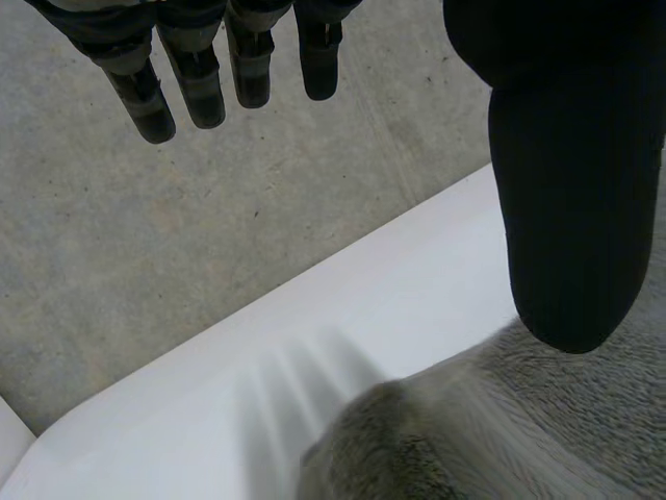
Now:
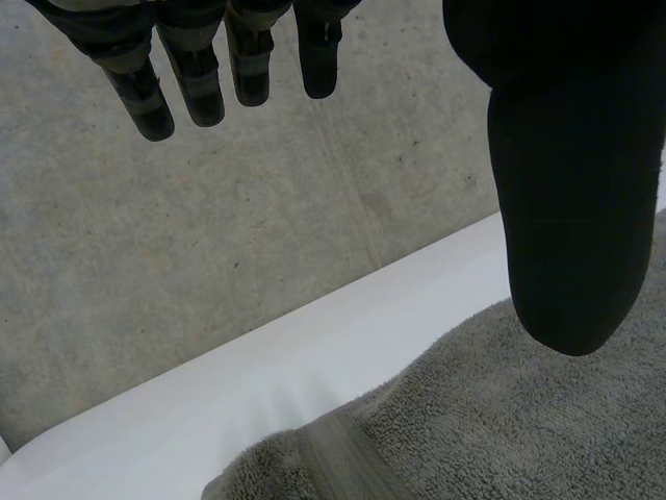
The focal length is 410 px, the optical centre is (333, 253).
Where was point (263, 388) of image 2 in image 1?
[314, 346]
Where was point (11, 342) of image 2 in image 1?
[17, 319]
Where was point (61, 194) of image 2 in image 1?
[47, 145]
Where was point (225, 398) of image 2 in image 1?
[269, 361]
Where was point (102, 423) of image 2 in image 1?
[130, 399]
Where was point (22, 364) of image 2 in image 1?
[32, 342]
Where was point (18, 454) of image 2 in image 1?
[41, 439]
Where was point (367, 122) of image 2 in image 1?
[390, 37]
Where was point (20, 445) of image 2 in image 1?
[44, 428]
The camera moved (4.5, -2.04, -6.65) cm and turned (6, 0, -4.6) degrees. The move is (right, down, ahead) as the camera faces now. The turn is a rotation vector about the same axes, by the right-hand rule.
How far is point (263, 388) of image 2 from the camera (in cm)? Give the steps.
In image 1: (314, 346)
Lens distortion: small
Without the rotation = (314, 346) rotated by (-6, 0, 4.6) degrees = (304, 390)
Parallax in x = 304 − 263 = 41 px
Pixels from centre = 304 − 333 = -29 px
Depth = (focal length × move right − pixels from centre × move ahead) ÷ parallax = (410 × 4.5 − (-29) × (-6.65)) ÷ 41 = (1845 − 192.85) ÷ 41 = 1652.15 ÷ 41 = 40.3 cm
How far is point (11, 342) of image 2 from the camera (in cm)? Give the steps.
In image 1: (17, 319)
Lens distortion: small
Without the rotation = (17, 319) rotated by (-6, 0, 4.6) degrees = (5, 338)
Parallax in x = 5 − 11 = -6 px, too small to triangulate
Depth ≈ 52.9 cm
